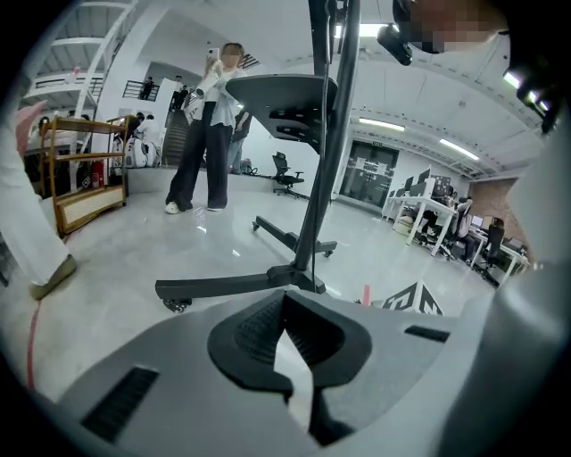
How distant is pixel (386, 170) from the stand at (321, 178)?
It comes to 230.6 inches.

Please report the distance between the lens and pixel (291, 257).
The camera is 29.5 inches from pixel (291, 257).

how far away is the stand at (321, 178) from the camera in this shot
13.5 inches from the camera.

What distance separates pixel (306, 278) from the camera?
Roughly 16.7 inches.

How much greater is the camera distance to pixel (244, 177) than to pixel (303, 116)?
87.3 inches more distance.

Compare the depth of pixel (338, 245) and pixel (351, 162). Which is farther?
I think pixel (351, 162).

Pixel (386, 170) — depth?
167.3 inches.

